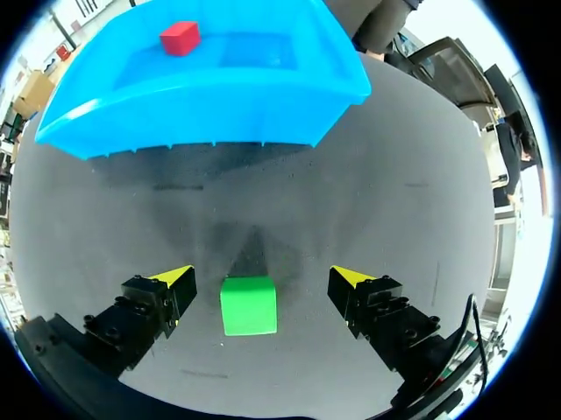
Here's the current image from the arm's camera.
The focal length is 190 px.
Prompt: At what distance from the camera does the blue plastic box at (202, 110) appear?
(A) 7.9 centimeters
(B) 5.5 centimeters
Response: (A) 7.9 centimeters

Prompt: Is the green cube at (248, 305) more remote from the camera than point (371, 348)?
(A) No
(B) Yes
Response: (A) No

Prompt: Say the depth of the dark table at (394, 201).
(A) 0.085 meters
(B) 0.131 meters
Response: (B) 0.131 meters

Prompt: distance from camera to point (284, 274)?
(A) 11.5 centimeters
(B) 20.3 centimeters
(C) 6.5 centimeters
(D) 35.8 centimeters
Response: (A) 11.5 centimeters

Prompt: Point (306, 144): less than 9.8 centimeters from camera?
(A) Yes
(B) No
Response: (B) No

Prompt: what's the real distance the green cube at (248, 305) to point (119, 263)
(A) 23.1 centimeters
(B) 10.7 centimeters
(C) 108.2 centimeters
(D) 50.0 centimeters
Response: (B) 10.7 centimeters

